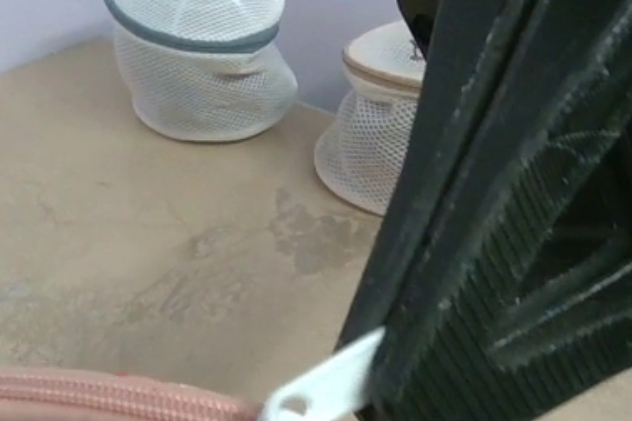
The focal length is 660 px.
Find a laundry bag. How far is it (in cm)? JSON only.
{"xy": [198, 12], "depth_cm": 52.9}
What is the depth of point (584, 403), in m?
0.421
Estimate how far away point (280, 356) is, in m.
0.420
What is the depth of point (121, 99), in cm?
66.3
